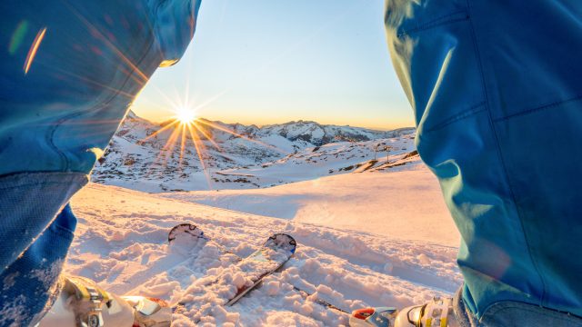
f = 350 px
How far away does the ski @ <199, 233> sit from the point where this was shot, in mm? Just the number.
1124
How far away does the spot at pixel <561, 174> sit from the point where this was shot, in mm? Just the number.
495
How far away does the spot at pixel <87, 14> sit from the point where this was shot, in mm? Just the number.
494
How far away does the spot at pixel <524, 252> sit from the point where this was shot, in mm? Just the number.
517
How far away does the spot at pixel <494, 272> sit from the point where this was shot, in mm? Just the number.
537
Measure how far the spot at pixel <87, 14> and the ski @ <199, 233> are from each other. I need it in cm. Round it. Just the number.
77
